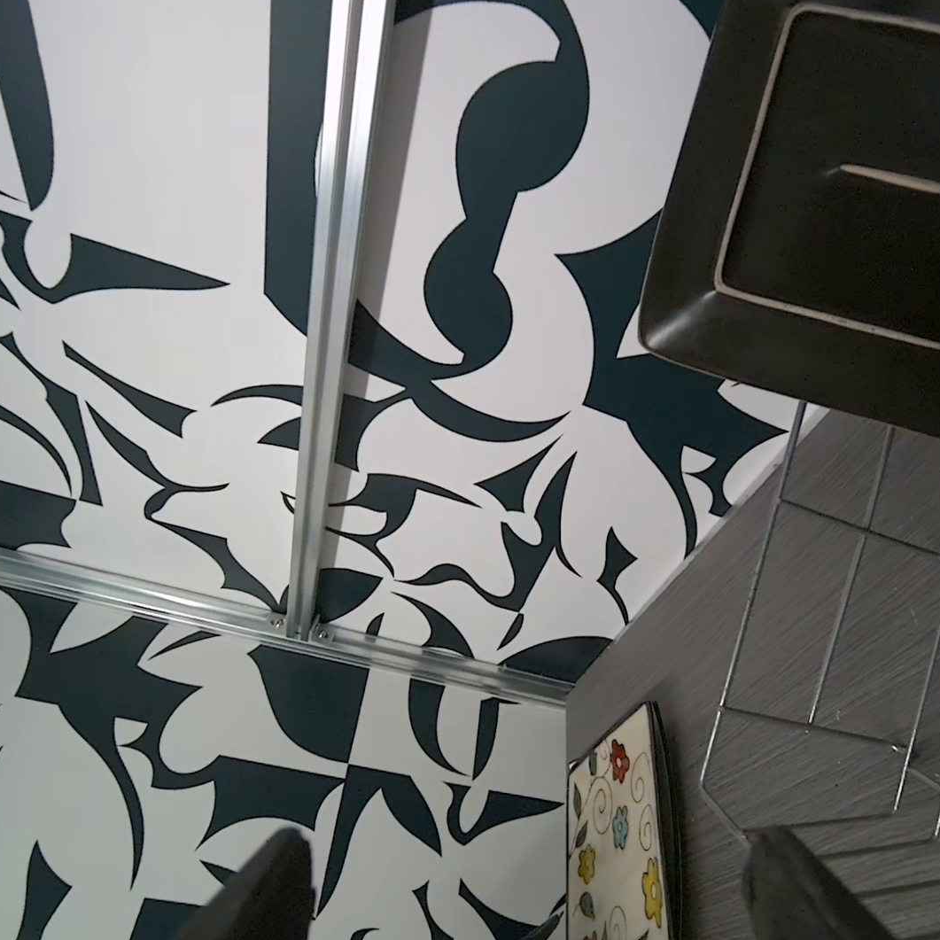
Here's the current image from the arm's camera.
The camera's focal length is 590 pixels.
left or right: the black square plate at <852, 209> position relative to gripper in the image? right
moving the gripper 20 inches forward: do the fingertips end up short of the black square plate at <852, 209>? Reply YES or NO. NO
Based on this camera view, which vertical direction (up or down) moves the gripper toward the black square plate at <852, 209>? up
